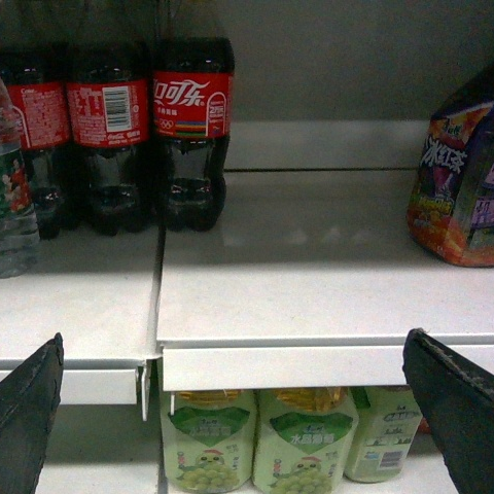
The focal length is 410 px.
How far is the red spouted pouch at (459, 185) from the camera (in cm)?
35.5
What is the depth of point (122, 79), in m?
0.367
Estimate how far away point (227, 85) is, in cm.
37.9
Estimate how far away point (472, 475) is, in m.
0.079
